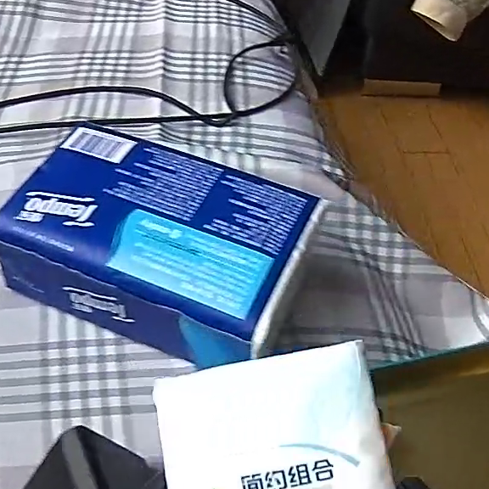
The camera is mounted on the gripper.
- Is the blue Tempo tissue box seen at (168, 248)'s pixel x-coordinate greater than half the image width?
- no
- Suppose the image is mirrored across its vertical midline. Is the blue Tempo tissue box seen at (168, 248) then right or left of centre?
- right
